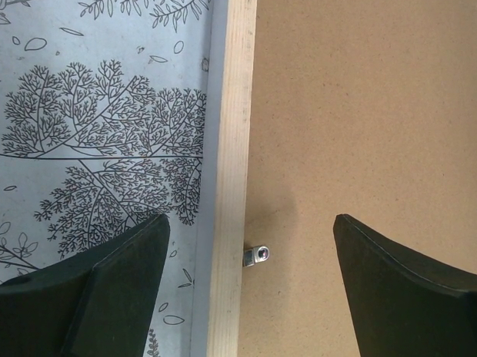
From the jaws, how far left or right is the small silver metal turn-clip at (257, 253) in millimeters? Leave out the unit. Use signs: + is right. 2
